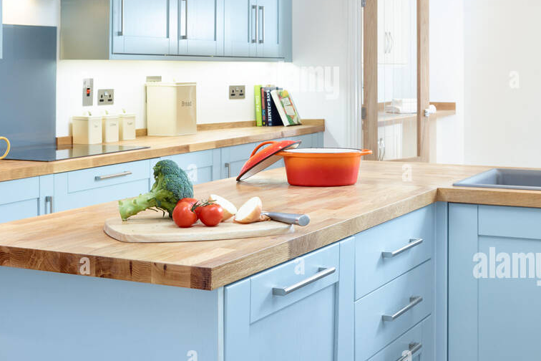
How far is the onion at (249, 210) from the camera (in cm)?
182.2
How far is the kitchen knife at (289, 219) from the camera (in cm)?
178.9
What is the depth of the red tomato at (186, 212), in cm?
176.1
